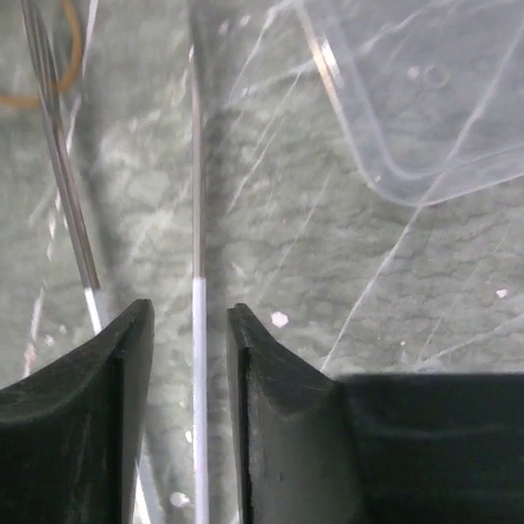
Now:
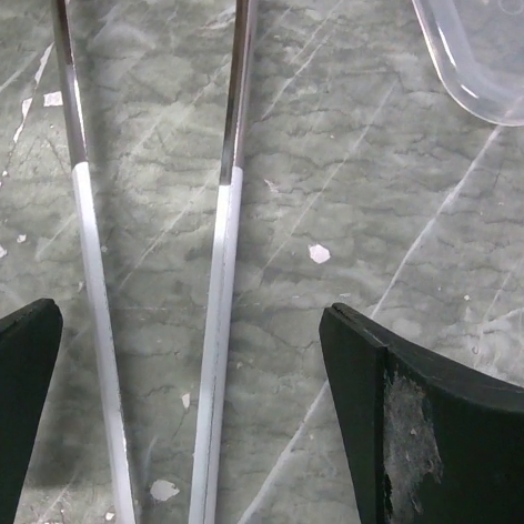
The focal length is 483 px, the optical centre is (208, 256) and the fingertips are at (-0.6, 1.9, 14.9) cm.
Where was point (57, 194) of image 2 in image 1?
[83, 295]
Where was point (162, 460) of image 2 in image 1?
[175, 479]
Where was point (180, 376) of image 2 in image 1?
[183, 419]
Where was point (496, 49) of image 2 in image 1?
[426, 119]
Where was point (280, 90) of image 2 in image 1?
[239, 187]
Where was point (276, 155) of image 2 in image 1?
[240, 243]
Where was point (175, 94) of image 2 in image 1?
[158, 204]
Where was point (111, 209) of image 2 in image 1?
[121, 301]
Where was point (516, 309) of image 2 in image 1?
[446, 349]
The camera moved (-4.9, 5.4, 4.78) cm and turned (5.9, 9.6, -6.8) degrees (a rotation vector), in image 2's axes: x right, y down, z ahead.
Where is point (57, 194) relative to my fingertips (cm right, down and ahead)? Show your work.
Match in image 1: (83, 295)
Lens distortion: small
Without the rotation = (83, 295) rotated by (-5.9, -9.6, 6.8) degrees = (-18, 328)
Disparity in y = 328 - 194 = 134 px
Pixels from centre = 328 - 256 = 72 px
Depth = (focal length * move down - pixels from centre * move ahead) / disparity = (483 * 5.4 - 72 * 4.78) / 134 = (2608.2 - 344.16) / 134 = 2264.04 / 134 = 16.9 cm
Right of the camera = (x - centre x) * depth / focal length = (57 - 208) * 16.9 / 483 = -5.3 cm
Down from the camera = (y - centre y) * depth / focal length = (194 - 256) * 16.9 / 483 = -2.2 cm
From the fingertips = (right, down, depth) - fingertips = (-5.3, -2.2, 16.9) - (-0.6, 1.9, 14.9) = (-4.7, -4.1, 2.0) cm
Would the fingertips close on that exact spot? no
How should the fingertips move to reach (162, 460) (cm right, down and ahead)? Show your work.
Match in image 1: (175, 479)
Lens distortion: small
Without the rotation = (175, 479) rotated by (-5.9, -9.6, 6.8) degrees = (56, 540)
Disparity in x = 56 - 162 = -106 px
Pixels from centre = 56 - 208 = -152 px
Depth = (focal length * move right - pixels from centre * move ahead) / disparity = (483 * (-4.9) - (-152) * 4.78) / (-106) = (-2366.7 - (-726.56)) / (-106) = -1640.14 / (-106) = 15.5 cm
Right of the camera = (x - centre x) * depth / focal length = (162 - 208) * 15.5 / 483 = -1.5 cm
Down from the camera = (y - centre y) * depth / focal length = (460 - 256) * 15.5 / 483 = 6.5 cm
From the fingertips = (right, down, depth) - fingertips = (-1.5, 6.5, 15.5) - (-0.6, 1.9, 14.9) = (-0.9, 4.6, 0.6) cm
Would the fingertips close on that exact spot? no
